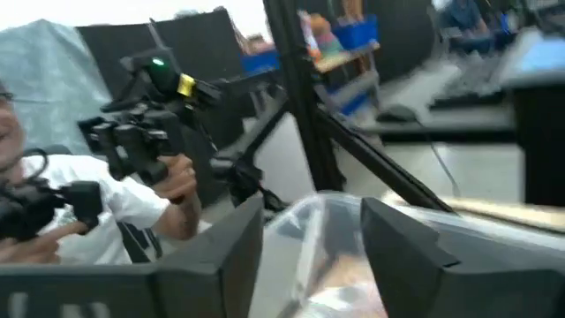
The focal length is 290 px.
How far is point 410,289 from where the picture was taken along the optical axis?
72mm

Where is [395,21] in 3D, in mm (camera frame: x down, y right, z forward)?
(-1411, 1100, 2880)

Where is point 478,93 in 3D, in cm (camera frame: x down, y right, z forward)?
(-19.0, 53.1, 78.9)

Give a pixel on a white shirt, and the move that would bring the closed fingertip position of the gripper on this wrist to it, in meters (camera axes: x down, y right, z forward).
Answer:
[116, 216], offset (0.110, -0.411, 0.564)

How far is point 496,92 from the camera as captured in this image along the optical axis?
75.9cm

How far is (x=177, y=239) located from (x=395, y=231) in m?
0.760

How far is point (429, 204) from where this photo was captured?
328 mm

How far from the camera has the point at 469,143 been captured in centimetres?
66.0

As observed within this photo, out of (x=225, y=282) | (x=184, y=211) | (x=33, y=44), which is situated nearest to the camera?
(x=225, y=282)

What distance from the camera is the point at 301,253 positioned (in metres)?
0.353

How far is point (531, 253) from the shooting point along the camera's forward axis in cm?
20.5

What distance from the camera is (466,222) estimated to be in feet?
0.808

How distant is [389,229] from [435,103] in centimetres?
90.4

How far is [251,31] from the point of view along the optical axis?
2.728 meters

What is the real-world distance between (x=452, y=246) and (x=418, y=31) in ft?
11.062

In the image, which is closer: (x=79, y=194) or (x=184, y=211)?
(x=79, y=194)

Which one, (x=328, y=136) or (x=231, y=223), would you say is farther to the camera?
(x=328, y=136)

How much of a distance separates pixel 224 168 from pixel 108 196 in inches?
11.97
